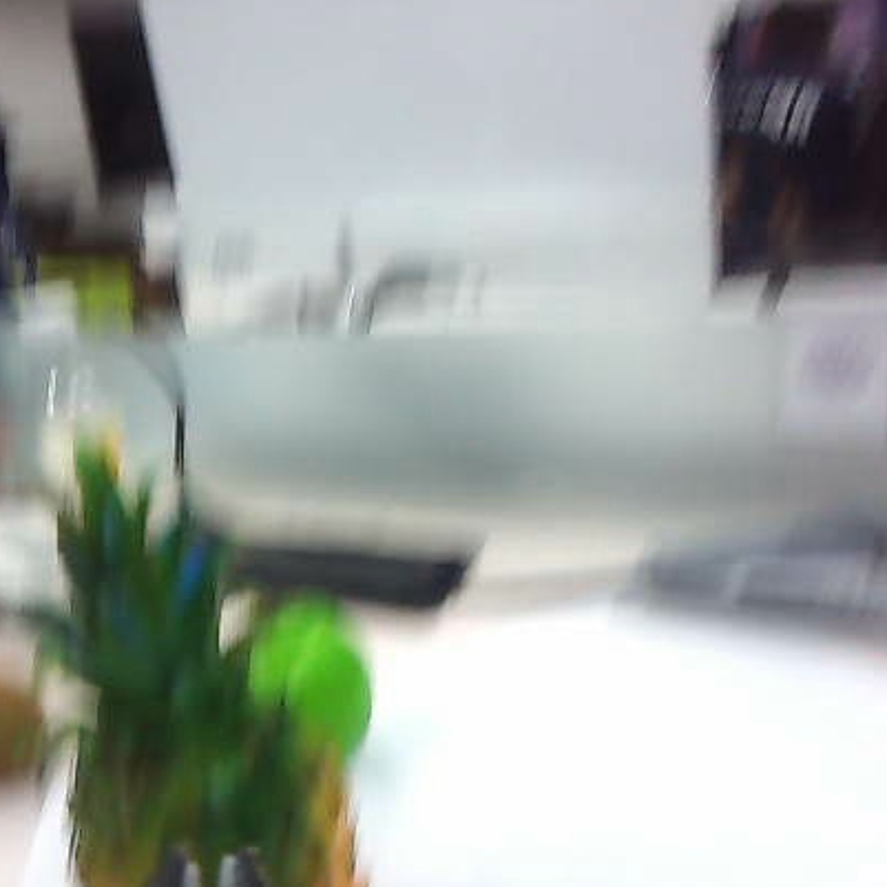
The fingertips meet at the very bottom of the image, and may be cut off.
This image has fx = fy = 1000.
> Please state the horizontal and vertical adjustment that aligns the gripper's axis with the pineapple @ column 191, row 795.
left by 2.8 cm and down by 16.3 cm
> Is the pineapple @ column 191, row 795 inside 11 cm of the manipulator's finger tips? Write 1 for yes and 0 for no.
0
